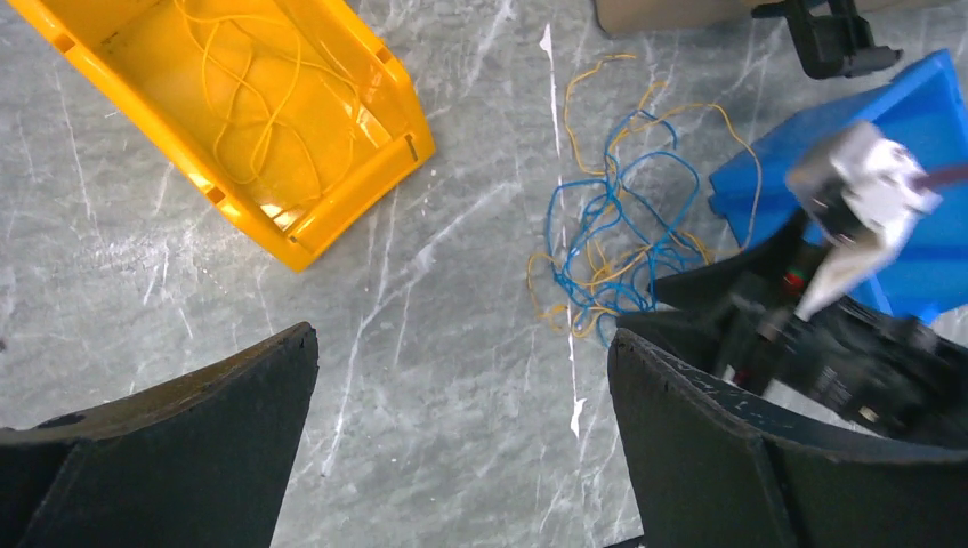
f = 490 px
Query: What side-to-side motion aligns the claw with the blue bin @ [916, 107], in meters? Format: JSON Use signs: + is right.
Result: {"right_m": 0.343}
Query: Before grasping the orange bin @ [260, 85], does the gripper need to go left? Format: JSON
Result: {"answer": true}
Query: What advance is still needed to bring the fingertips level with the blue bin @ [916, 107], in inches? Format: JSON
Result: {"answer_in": 10.5}
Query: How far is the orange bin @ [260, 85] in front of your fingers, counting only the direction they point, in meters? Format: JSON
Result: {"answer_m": 0.210}
